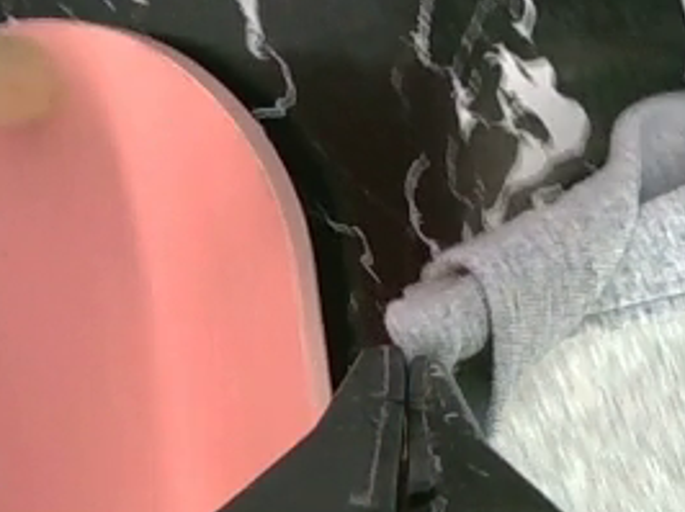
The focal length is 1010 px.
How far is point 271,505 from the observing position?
0.09m

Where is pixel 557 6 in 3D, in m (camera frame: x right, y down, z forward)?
(0.066, -0.077, 0.303)

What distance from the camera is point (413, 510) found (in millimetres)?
91

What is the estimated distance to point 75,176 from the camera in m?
0.34

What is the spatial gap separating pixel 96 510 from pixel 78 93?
0.14m

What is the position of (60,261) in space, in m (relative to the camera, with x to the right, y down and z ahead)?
(-0.094, 0.002, 0.346)

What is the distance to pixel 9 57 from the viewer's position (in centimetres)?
32.0

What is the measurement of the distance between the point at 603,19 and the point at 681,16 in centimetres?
2.3

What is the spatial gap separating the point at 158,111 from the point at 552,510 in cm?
25.8

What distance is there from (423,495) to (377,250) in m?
0.24

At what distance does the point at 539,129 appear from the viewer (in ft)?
1.02

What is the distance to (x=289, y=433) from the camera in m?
0.32

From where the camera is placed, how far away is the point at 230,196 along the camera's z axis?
32.0 centimetres

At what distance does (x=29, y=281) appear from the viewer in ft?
1.15

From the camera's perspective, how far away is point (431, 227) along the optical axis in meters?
0.33

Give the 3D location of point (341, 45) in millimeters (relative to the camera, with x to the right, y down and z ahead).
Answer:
(0, -69, 330)
